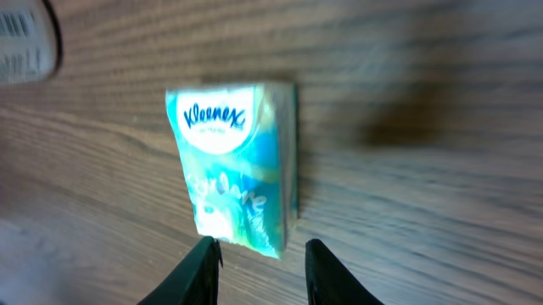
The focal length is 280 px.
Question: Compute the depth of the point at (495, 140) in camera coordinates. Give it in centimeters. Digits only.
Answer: 9.5

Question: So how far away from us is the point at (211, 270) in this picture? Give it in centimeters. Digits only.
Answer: 7.8

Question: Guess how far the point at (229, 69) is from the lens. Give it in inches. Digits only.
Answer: 5.1

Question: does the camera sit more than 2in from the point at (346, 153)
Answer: yes

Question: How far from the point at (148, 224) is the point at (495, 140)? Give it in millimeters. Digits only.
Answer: 213

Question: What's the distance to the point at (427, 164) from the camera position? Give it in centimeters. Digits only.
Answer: 10.7

